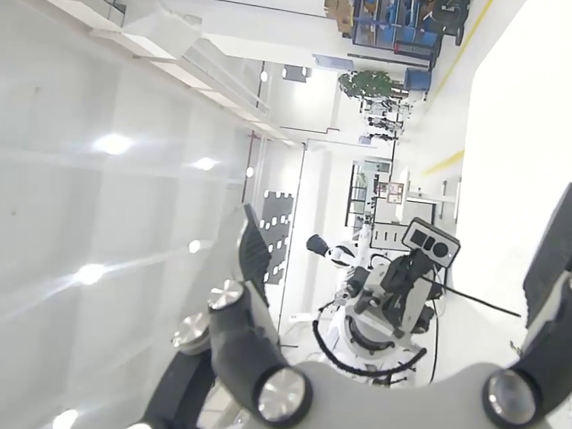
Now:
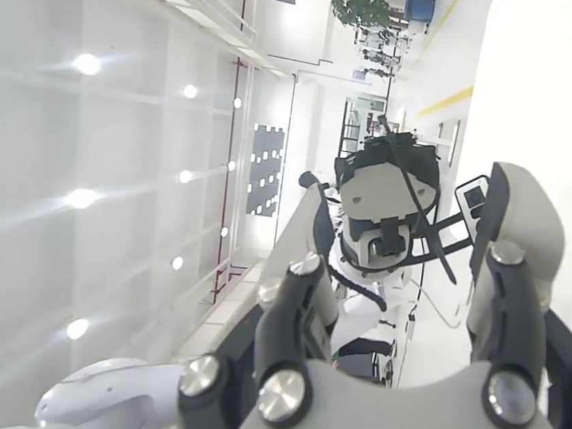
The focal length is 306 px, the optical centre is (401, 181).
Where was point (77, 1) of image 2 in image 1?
[112, 91]
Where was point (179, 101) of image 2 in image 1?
[195, 174]
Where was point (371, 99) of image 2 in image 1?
[377, 161]
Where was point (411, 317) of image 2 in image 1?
hidden
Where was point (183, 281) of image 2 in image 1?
hidden
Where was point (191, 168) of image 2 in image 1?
[201, 238]
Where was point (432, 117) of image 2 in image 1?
[435, 176]
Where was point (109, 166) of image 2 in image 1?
[122, 240]
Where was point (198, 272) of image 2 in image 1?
hidden
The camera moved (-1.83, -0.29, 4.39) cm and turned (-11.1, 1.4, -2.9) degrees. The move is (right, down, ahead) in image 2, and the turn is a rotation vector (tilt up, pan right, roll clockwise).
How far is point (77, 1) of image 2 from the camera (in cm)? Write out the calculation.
Match in image 1: (112, 91)
Lens distortion: small
Without the rotation = (112, 91) rotated by (11.1, -1.4, 2.9) degrees = (78, 1)
Parallax in x = 78 - 77 = 1 px, too small to triangulate
Estimated depth: about 398.4 cm
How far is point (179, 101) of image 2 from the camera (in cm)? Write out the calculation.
Match in image 1: (195, 174)
Lens distortion: small
Without the rotation = (195, 174) rotated by (11.1, -1.4, 2.9) degrees = (180, 102)
Parallax in x = 180 - 179 = 1 px, too small to triangulate
Estimated depth: about 571.4 cm
